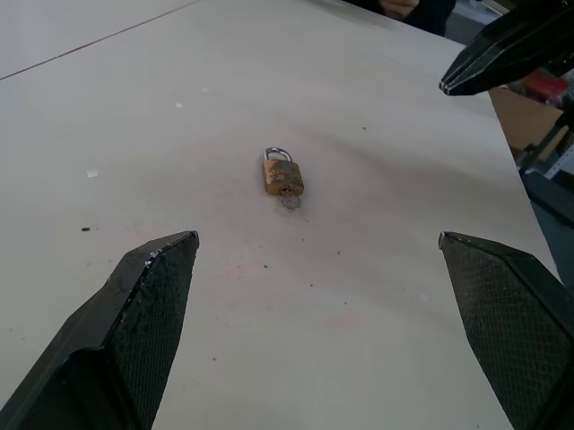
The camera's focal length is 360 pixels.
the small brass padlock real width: 25 millimetres
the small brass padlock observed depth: 219 millimetres
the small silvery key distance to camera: 218 millimetres
